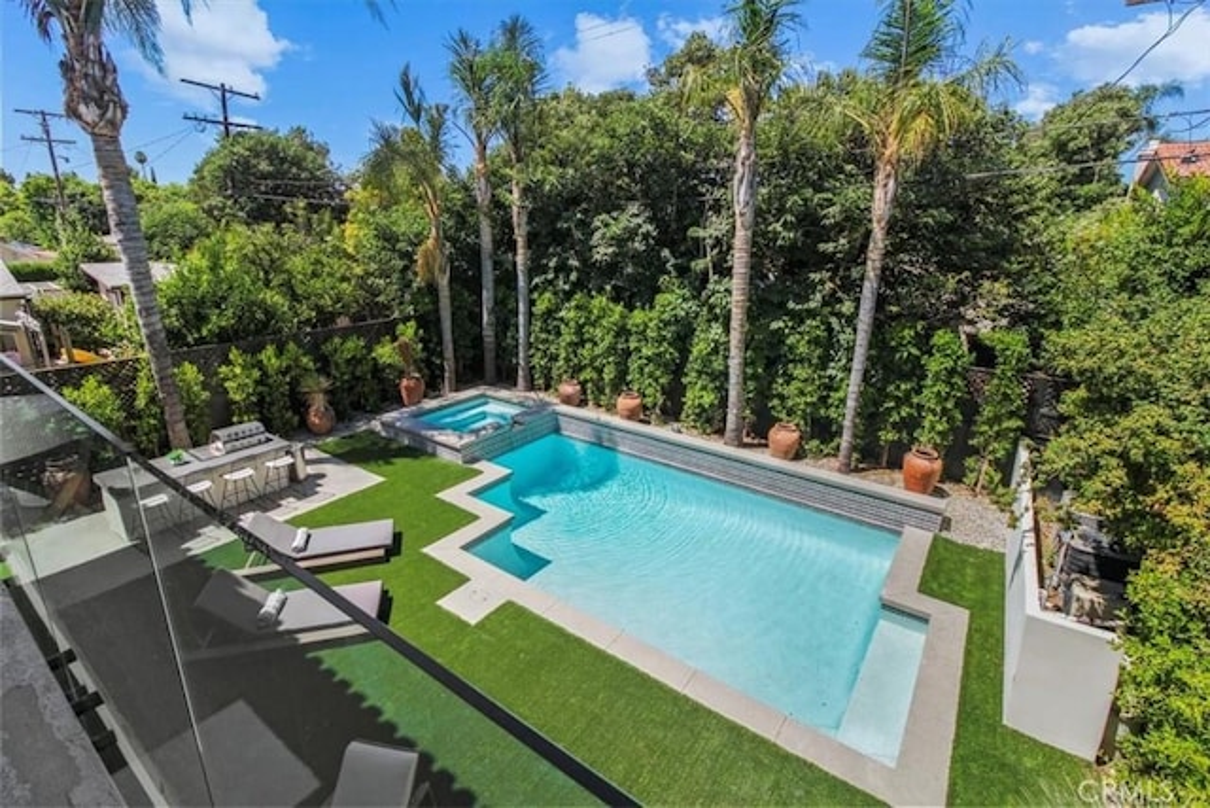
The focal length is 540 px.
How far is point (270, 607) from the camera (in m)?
3.148
